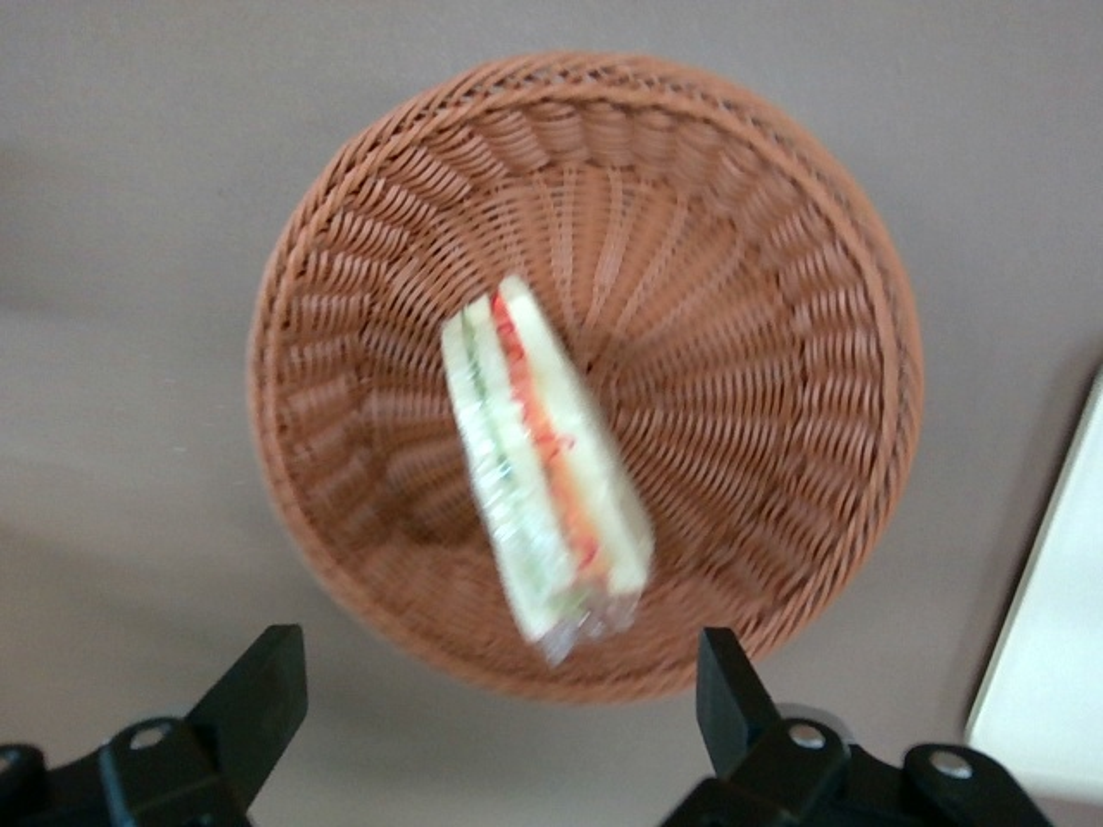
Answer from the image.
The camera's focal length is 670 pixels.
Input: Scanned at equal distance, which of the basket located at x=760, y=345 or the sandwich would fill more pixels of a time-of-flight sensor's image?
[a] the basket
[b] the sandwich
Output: a
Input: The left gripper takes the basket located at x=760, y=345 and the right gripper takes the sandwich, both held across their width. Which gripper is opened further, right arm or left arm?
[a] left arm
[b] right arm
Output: a
